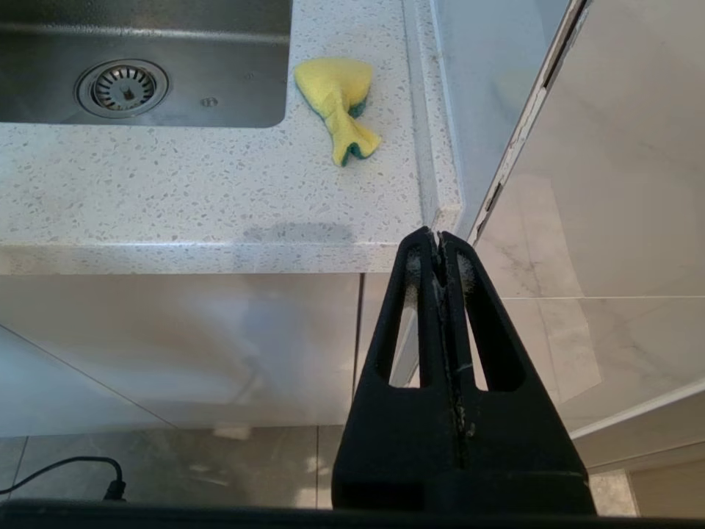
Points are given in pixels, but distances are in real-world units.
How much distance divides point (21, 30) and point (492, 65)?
776 mm

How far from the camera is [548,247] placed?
10.26 inches

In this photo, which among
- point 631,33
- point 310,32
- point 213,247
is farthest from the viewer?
point 310,32

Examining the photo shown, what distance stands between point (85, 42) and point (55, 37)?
4.3 centimetres

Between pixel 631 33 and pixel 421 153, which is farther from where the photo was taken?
pixel 421 153

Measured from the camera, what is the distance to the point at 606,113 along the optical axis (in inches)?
6.77

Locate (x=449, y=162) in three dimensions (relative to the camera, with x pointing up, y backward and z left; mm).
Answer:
(64, -290, -61)

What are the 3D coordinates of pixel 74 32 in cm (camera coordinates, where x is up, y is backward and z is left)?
(33.3, -71.1, 39.6)

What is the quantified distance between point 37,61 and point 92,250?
1.825 ft

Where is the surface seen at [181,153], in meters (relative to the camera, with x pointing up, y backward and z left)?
(0.075, -0.328, 0.113)

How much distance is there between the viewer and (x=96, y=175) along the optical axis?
31.8 centimetres

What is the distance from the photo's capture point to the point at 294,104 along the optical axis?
0.353 meters

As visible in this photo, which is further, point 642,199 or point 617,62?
point 642,199

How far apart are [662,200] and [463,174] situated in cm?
10.5

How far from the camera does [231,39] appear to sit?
717 mm

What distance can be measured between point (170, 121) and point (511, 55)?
55.0cm

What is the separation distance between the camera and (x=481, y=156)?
9.25 inches

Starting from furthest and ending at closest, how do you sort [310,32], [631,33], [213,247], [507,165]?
[310,32] > [213,247] > [507,165] > [631,33]

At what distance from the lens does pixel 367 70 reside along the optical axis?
35.2cm

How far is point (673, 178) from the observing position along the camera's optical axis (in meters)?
0.203

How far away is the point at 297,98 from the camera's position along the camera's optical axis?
14.03 inches
